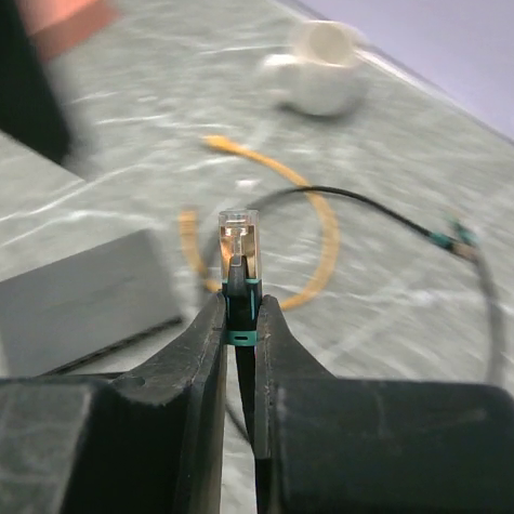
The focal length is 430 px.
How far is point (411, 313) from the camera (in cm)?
44.7
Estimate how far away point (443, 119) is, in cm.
57.7
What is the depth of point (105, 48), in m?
0.574
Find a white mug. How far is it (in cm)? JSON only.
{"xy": [314, 80], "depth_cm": 48.9}
